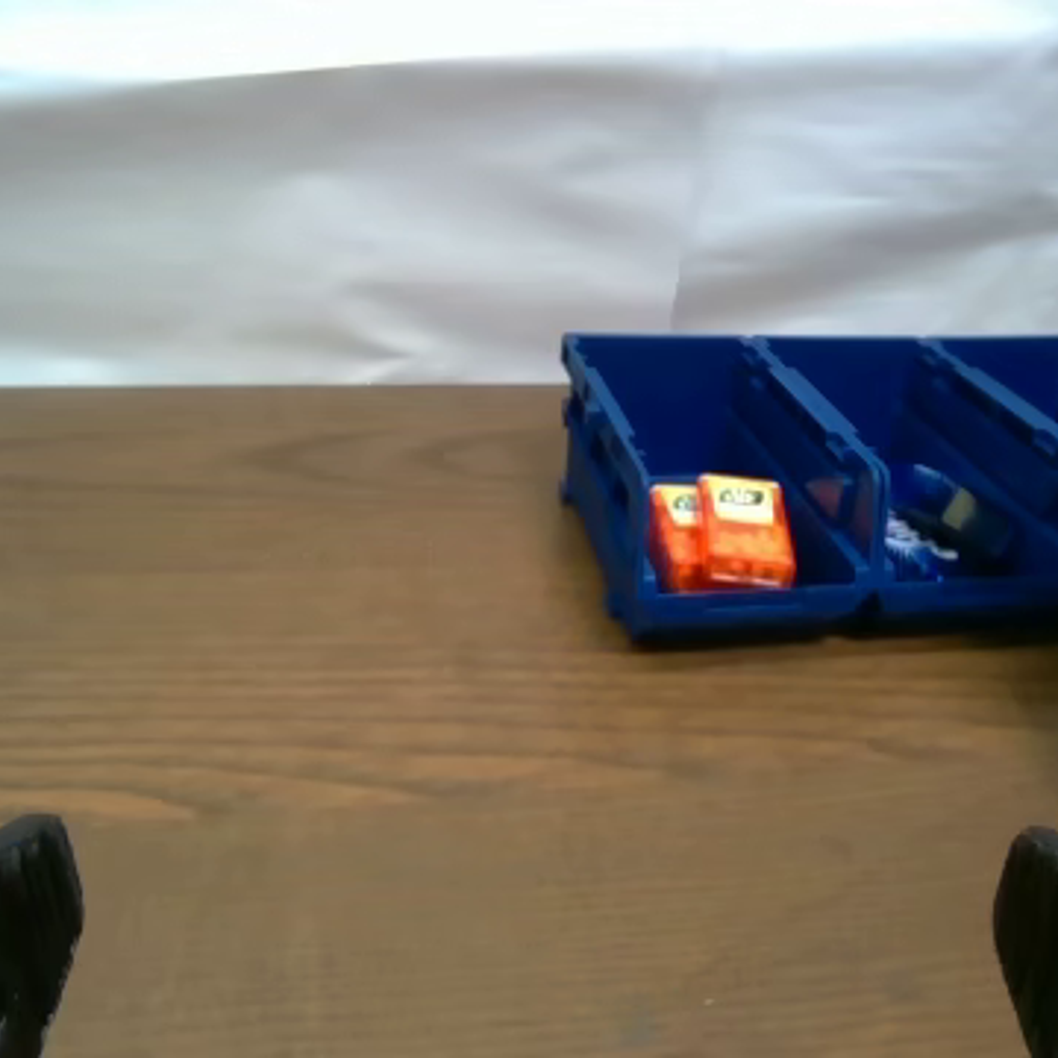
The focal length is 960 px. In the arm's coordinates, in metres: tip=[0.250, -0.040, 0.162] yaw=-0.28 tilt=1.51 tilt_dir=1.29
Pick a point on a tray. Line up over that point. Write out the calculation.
Tray: at (609, 545)
Going straight down, the gripper lands: below the picture
Offset right in the picture: about 0.029 m
Offset up in the picture: about 0.296 m
Picture right, in the arm's axes = (cos(yaw), sin(yaw)) = (cos(-0.28), sin(-0.28)) = (0.961, -0.276)
Picture up, in the arm's axes = (-sin(yaw), cos(yaw)) = (0.276, 0.961)
Move = offset right * picture right + offset up * picture up = 0.029 * (0.961, -0.276) + 0.296 * (0.276, 0.961) = (0.110, 0.276) m
Target = tip + move = (0.250, -0.040) + (0.110, 0.276) = (0.360, 0.236) m
Distance to move = sqrt(0.110^2 + 0.276^2) = 0.297 m
Lined up to begin with (within 0.02 m)? 0.297 >= 0.02, so no
